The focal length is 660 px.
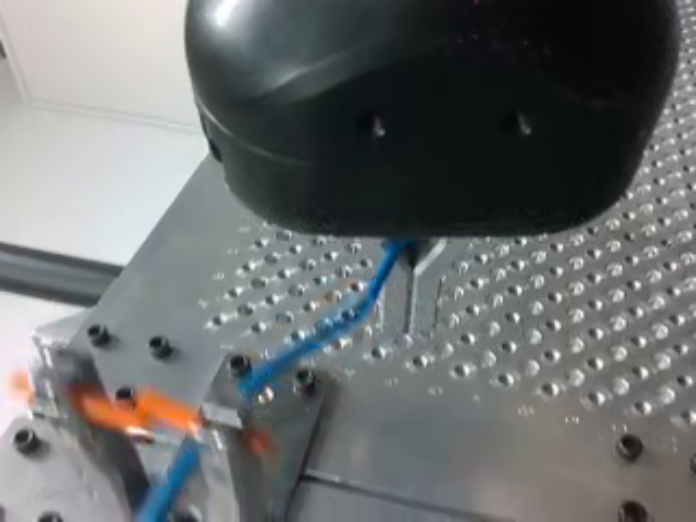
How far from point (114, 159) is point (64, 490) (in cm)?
149.2

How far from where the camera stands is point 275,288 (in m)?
0.343

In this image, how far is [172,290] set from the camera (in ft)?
1.121

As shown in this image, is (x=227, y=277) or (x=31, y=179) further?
(x=31, y=179)

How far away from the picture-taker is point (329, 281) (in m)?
0.347

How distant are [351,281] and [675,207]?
20.6cm

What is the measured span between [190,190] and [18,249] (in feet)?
0.353

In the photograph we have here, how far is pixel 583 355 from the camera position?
313mm

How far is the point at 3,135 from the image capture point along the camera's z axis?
5.585 feet

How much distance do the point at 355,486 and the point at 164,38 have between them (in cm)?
149.3

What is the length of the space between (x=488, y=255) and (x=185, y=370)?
0.173 metres

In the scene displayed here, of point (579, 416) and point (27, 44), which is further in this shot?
point (27, 44)

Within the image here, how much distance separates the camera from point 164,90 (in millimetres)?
1657

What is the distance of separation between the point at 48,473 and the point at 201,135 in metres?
1.545

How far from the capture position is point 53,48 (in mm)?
1654

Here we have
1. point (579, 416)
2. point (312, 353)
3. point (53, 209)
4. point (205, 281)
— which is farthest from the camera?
point (53, 209)

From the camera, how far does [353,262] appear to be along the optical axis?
359mm

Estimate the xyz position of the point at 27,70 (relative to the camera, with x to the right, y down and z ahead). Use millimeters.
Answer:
(-819, -486, 1719)

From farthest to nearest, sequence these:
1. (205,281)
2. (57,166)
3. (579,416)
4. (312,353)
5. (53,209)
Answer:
(57,166) > (53,209) > (205,281) > (312,353) > (579,416)

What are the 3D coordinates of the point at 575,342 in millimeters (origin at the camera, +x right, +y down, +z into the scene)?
(111, 40, 320)

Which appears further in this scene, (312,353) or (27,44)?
(27,44)

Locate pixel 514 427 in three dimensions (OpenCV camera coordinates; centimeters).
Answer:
(7.2, 7.2, 28.4)

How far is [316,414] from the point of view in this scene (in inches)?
11.14
